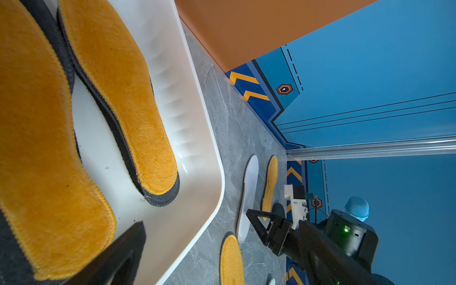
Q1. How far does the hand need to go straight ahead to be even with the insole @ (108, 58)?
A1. Approx. 135 mm.

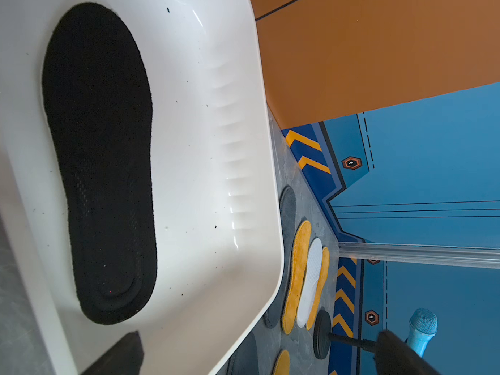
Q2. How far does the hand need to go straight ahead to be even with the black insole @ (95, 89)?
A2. Approx. 145 mm.

